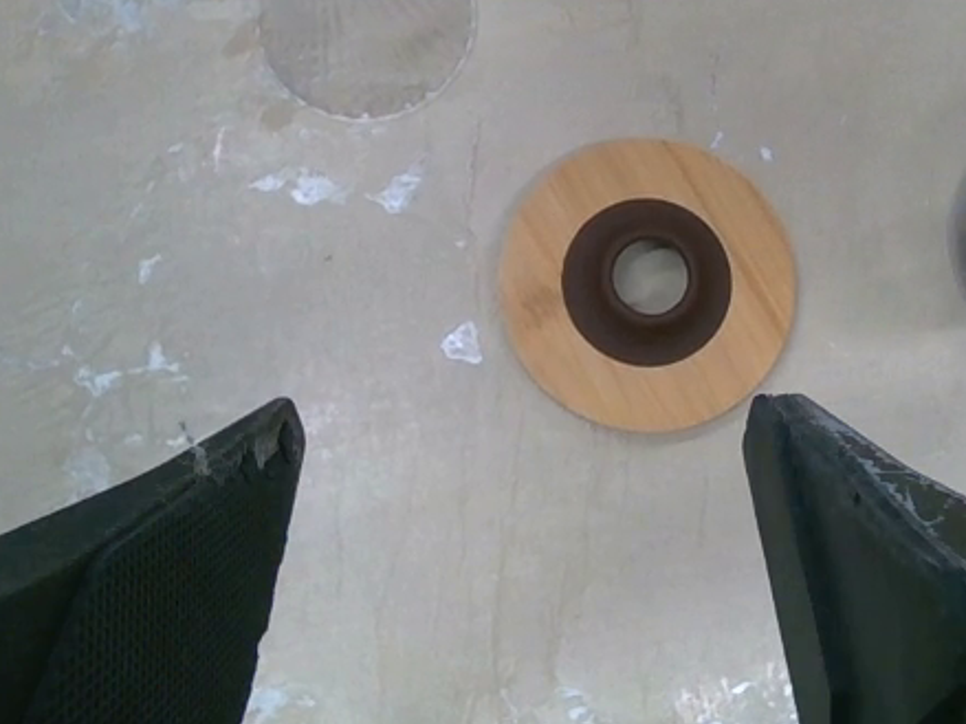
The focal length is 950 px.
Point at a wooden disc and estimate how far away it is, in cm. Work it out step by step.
Position in the image: (645, 370)
Edge pixels: (500, 286), (795, 286)
Span in the image = 795 - 500 = 295 px
Actual span ~ 12.0 cm
Distance from the camera = focal length * actual span / span in the image = 950 * 12.0 / 295 = 38.6 cm
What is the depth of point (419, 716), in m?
0.360
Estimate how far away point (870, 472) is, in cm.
11.3
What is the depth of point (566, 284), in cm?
38.0
